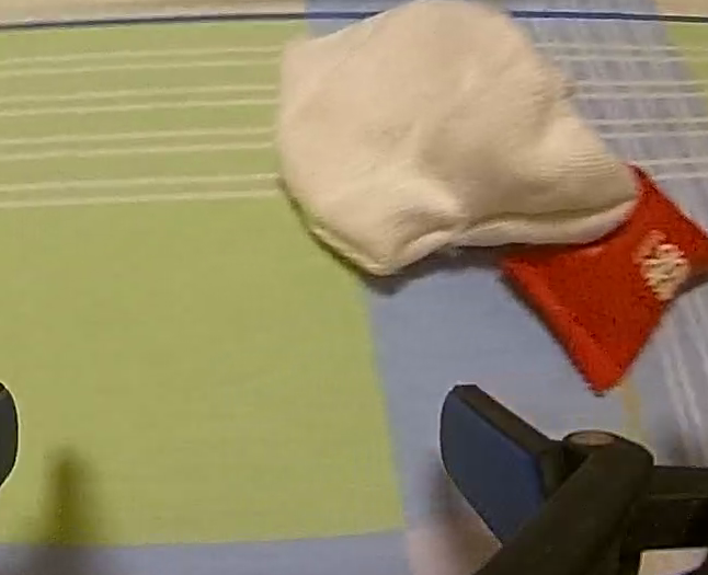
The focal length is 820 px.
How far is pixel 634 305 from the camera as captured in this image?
0.722ft

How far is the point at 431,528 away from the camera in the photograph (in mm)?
199

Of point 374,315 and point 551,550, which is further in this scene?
point 374,315

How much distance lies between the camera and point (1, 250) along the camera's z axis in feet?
0.705

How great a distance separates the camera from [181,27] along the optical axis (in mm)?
263

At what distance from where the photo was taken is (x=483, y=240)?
22.0 cm

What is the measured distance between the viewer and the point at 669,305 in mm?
241

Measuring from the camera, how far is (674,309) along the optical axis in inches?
9.48

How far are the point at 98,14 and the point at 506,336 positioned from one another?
0.172m

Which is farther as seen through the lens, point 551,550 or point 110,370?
point 110,370

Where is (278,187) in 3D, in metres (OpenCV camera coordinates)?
(-0.022, -0.029, 0.239)

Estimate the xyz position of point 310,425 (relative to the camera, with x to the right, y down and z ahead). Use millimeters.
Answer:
(-11, 35, 207)

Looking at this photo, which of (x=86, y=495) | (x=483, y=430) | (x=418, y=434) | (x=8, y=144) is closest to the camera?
(x=483, y=430)

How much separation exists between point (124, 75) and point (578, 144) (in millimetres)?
144

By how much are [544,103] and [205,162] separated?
102mm

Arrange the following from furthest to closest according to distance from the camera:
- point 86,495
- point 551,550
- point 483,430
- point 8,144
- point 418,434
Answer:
point 8,144 > point 418,434 > point 86,495 > point 483,430 > point 551,550

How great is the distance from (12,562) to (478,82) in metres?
0.165

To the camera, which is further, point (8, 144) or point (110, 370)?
point (8, 144)

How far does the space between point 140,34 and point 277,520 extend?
0.540ft

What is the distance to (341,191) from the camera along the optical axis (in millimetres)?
219

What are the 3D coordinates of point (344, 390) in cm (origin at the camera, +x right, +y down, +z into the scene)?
(-0.2, 2.7, 21.3)

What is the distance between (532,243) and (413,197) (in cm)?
3.5

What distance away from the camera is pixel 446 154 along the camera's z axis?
208mm
